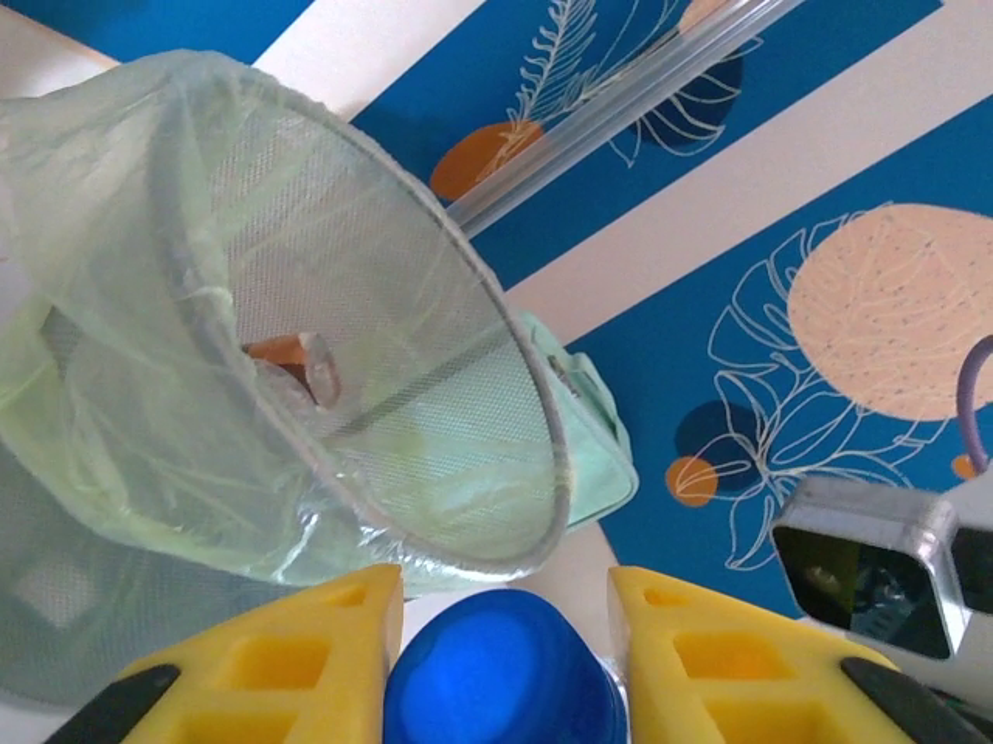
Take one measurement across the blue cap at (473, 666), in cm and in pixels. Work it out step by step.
Real size ≈ 2.6 cm
Endpoints: (394, 666), (602, 666)
Size in the image = 602 - 394 = 208 px
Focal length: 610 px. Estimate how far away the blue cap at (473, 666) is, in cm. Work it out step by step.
Depth = focal length × real size / size in the image = 610 × 2.6 / 208 = 7.6 cm
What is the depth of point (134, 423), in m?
0.19
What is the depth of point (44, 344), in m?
0.23
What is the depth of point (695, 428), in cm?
74.6
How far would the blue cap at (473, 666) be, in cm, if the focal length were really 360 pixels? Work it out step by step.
Depth = focal length × real size / size in the image = 360 × 2.6 / 208 = 4.5 cm
